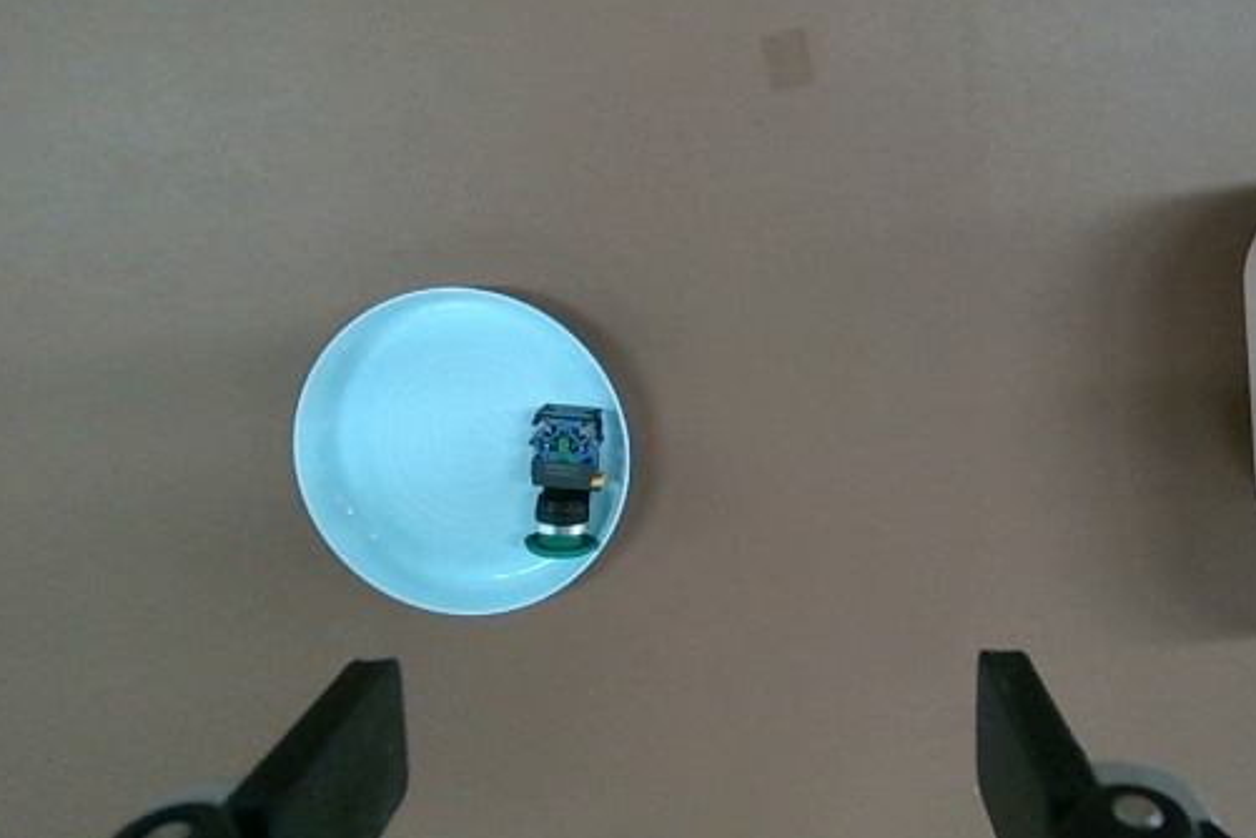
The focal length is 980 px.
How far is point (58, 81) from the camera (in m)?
0.524
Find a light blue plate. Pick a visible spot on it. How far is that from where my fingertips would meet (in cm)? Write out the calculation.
Where the fingertips would meet: pixel (696, 672), depth ~ 16.4 cm
Light blue plate: pixel (412, 457), depth ~ 54.8 cm
Forward = object depth - fingertip depth = 54.8 - 16.4 = 38.4 cm
Right of the fingertips ~ -18.5 cm
Down from the fingertips ~ 2.4 cm
Straight-line distance = sqrt(forward**2 + right**2 + down**2) = sqrt(38.4**2 + (-18.5)**2 + 2.4**2) = 42.7 cm
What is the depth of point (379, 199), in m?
0.529
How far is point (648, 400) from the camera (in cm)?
54.2
